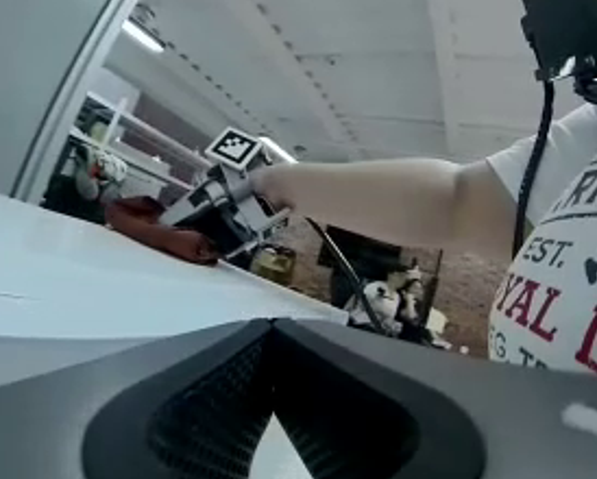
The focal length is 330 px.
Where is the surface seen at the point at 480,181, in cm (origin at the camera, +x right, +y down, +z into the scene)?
(20.8, -5.9, 35.1)

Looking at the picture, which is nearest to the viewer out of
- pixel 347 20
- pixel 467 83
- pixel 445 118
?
pixel 347 20

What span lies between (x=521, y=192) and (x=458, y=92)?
3137 millimetres

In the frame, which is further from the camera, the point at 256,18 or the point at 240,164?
the point at 256,18

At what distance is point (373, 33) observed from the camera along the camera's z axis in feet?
7.699

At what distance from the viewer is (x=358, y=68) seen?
2923 mm

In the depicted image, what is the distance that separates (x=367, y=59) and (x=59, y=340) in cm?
322.5

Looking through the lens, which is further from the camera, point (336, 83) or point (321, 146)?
point (321, 146)

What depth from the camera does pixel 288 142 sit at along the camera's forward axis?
453.0 cm

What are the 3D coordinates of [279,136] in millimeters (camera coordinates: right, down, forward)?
(-252, -1469, 4505)

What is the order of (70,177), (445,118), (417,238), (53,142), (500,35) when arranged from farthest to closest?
(445,118), (500,35), (70,177), (53,142), (417,238)

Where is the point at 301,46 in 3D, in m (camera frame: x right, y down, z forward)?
(0.061, -1.832, 2.787)

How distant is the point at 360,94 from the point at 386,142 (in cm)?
123.4

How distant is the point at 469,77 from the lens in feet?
8.371

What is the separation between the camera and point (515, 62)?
7.087 feet

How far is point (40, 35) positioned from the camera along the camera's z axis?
414 millimetres

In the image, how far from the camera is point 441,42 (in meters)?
2.034

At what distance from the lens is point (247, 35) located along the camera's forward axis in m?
2.781

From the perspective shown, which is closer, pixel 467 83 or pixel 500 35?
pixel 500 35

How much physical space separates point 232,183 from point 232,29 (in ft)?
10.015

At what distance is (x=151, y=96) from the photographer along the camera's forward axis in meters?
3.919

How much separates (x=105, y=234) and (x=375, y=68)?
3.112 m

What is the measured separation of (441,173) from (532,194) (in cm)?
10.5
